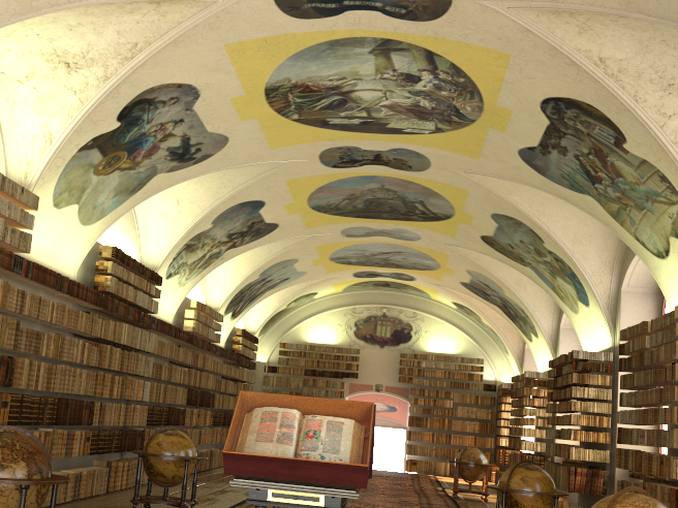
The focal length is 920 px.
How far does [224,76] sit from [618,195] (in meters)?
7.00

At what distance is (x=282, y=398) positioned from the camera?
331 inches

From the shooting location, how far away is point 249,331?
37557 millimetres

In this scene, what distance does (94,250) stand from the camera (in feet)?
61.6

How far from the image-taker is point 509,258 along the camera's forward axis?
25.4 meters

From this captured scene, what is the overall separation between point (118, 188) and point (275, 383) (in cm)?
2219

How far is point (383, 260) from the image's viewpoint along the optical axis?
107 feet

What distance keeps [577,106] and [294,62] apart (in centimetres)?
444

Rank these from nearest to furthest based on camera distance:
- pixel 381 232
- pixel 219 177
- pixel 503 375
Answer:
pixel 219 177
pixel 381 232
pixel 503 375

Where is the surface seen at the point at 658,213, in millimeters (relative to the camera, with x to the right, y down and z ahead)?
(5139, -655, 15204)

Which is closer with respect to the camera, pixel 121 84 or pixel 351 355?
pixel 121 84

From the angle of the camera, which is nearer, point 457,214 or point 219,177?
point 219,177

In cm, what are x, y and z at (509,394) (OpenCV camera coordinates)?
(658, 549, 3615)

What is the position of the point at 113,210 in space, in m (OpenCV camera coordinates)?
(-4.39, -0.85, 17.55)

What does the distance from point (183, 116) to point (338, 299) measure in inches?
951

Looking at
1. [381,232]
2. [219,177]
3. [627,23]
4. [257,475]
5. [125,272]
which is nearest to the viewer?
[257,475]

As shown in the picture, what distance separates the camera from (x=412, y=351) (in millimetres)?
38849

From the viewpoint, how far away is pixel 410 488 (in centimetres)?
2687

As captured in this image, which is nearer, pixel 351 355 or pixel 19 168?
pixel 19 168

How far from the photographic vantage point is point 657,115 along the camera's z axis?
1308 cm

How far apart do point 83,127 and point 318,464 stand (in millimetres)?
8452

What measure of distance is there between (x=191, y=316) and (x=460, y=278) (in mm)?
10435

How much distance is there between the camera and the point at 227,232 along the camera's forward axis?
2385 cm
